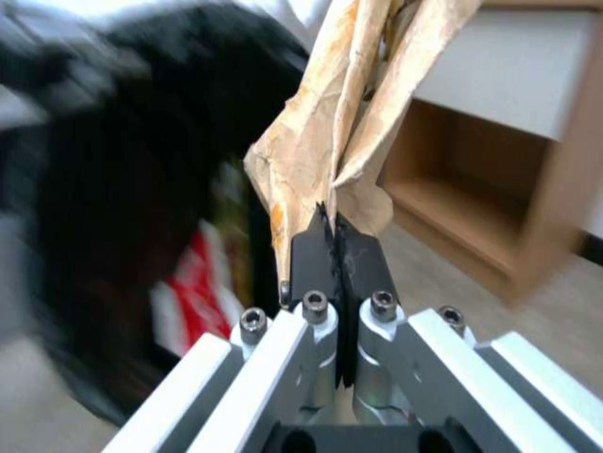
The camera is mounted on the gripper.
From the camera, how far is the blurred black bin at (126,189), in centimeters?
30.3 cm
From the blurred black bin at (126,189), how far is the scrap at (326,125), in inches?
9.6 in
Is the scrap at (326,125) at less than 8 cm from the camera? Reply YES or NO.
NO
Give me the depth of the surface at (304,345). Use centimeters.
8.1 cm
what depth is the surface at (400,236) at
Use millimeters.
835 mm
